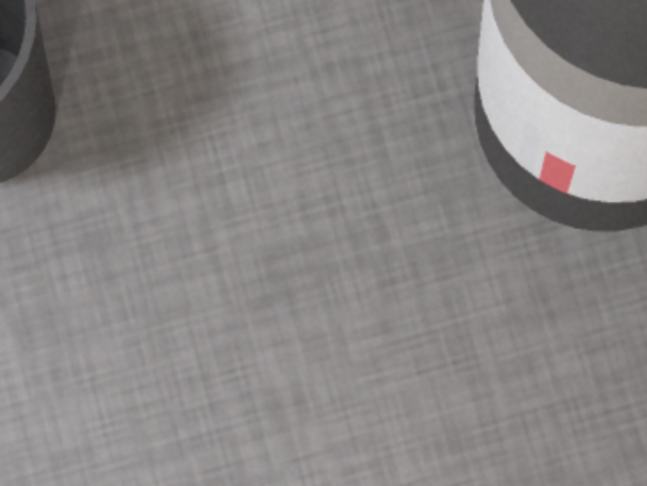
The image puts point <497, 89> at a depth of 581 millimetres.
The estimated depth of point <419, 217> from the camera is 654 millimetres.
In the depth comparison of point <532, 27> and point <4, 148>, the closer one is point <532, 27>.
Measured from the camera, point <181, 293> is 652 millimetres away.
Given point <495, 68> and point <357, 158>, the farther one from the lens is point <357, 158>.
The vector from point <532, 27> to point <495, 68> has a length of 68 millimetres.
